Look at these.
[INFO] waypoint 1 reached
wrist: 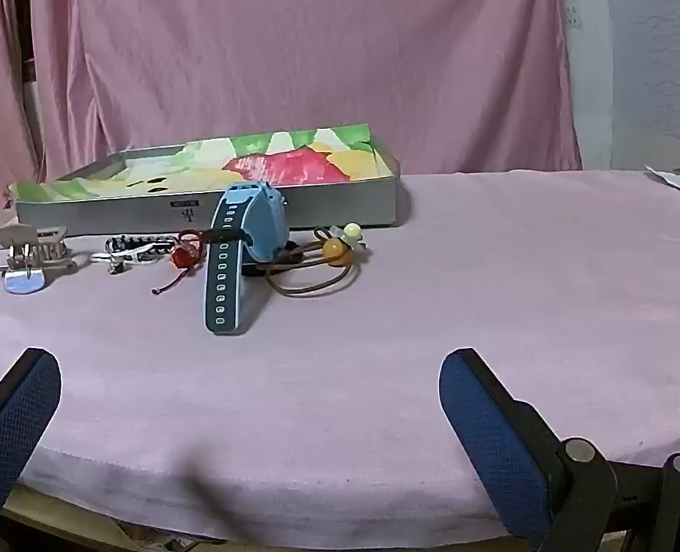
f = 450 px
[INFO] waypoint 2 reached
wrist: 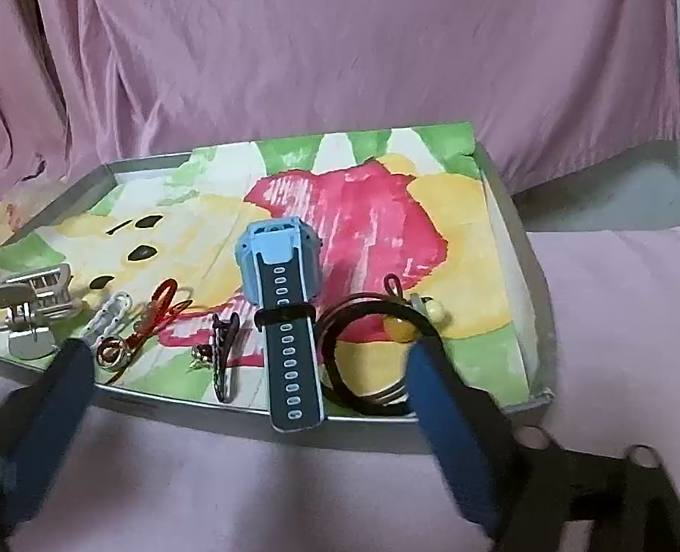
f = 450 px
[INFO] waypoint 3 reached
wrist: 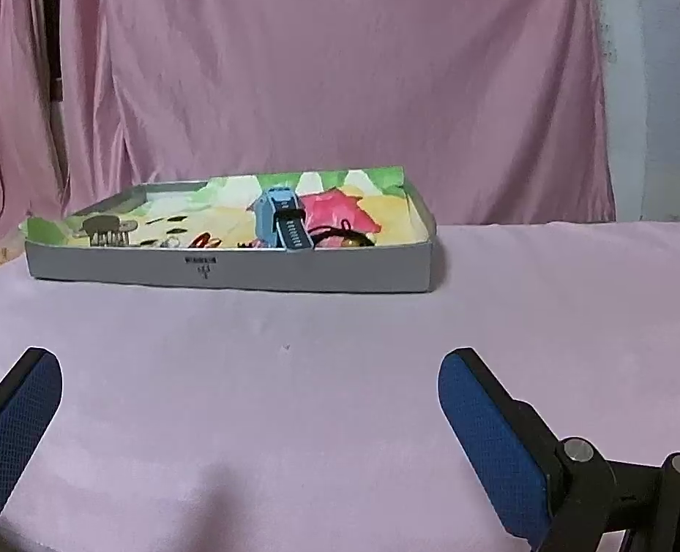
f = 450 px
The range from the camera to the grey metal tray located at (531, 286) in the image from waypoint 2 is 20.3 centimeters.
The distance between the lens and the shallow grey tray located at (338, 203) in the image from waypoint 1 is 32.6 centimeters.
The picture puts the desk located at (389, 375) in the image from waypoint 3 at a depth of 22.7 centimeters.
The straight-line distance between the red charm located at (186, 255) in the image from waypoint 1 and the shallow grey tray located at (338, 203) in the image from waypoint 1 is 11.6 centimeters.
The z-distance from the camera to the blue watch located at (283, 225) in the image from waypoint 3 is 32.2 centimeters.
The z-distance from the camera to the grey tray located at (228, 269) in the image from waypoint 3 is 30.9 centimeters.
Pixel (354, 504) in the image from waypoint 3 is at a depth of 15.1 centimeters.
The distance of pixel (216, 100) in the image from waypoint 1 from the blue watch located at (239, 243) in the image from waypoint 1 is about 99.4 centimeters.
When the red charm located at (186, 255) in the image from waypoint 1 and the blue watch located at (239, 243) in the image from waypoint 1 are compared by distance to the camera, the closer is the blue watch.
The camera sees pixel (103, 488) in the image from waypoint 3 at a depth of 14.5 centimeters.
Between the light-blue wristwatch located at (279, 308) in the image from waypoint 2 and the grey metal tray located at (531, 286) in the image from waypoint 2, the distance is 12.0 centimeters.
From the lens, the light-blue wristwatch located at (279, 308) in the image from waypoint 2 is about 17.6 centimeters away.
